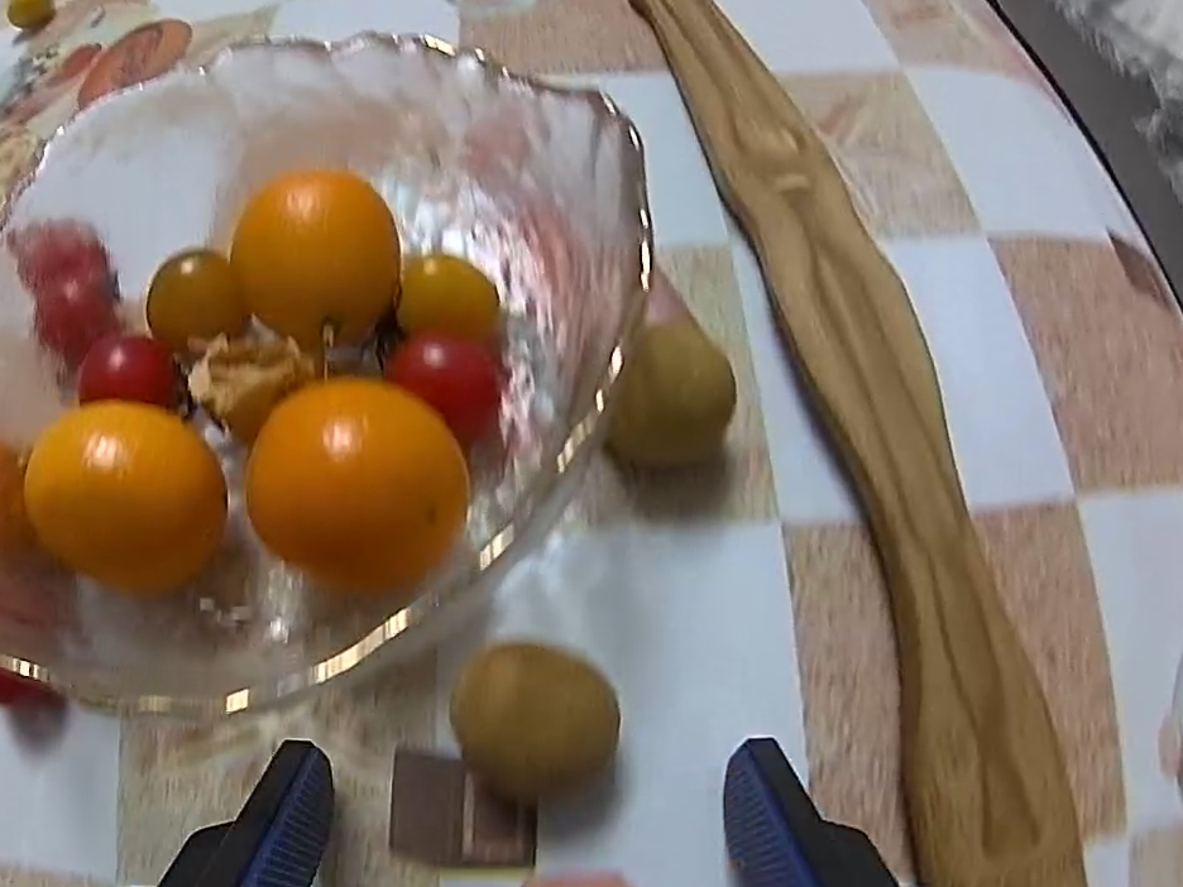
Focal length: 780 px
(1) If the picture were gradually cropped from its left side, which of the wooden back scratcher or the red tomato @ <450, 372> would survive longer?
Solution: The wooden back scratcher.
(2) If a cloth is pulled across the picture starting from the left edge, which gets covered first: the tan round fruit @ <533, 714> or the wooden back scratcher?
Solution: The tan round fruit.
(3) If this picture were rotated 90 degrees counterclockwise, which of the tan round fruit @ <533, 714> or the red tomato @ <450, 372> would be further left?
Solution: The red tomato.
